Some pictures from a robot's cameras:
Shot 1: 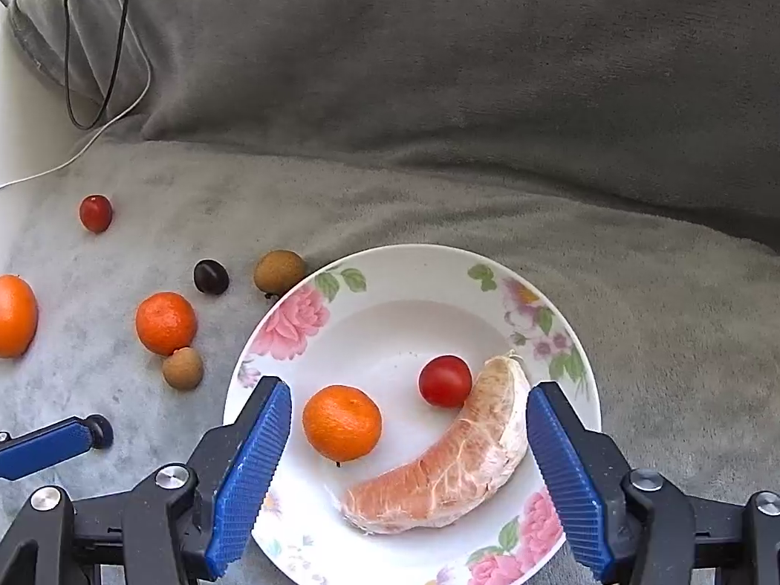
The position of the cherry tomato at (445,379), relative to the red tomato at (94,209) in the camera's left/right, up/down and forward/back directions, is 28.5 cm to the right, 10.3 cm down and 11.8 cm back.
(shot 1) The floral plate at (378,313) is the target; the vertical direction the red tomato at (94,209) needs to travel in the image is down.
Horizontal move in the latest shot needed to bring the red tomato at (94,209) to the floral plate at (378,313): right.
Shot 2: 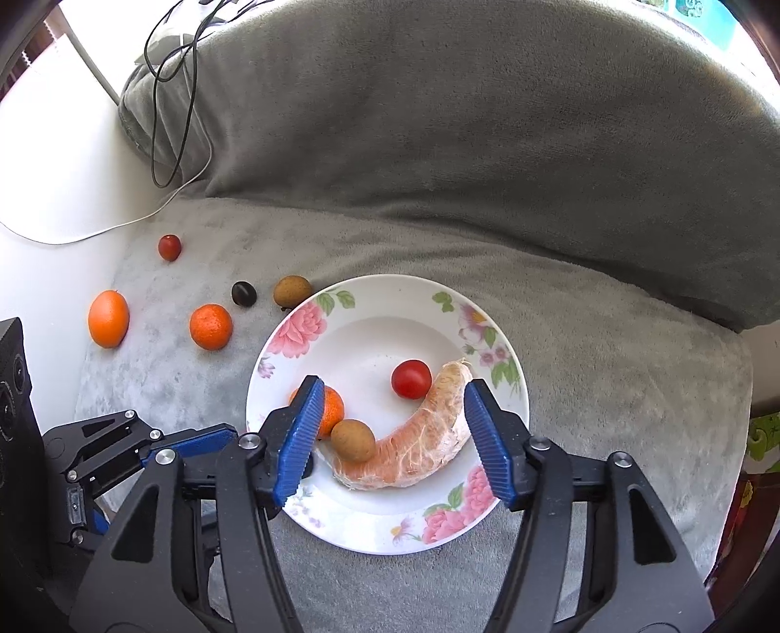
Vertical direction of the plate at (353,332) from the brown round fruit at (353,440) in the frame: up
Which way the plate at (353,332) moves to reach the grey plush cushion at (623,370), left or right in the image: right.
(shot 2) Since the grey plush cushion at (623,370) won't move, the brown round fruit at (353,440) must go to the right in the image to meet it.
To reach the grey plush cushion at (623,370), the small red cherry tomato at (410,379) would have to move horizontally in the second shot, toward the right.
